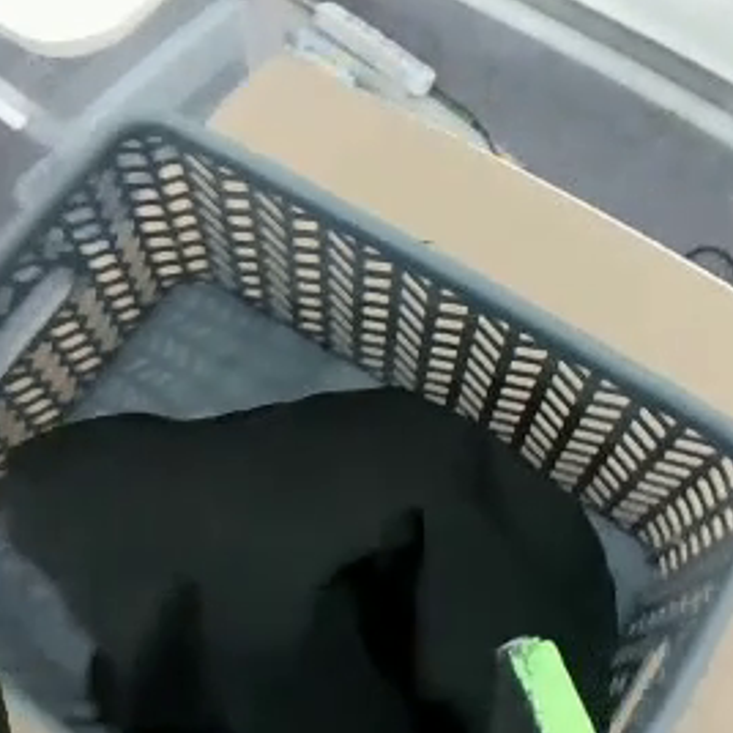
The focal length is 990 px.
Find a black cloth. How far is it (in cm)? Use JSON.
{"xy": [299, 578], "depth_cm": 26.3}
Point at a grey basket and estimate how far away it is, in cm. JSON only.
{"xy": [179, 277], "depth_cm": 50.3}
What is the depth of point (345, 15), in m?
1.667
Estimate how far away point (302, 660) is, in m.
0.269
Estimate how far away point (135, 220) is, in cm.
44.9
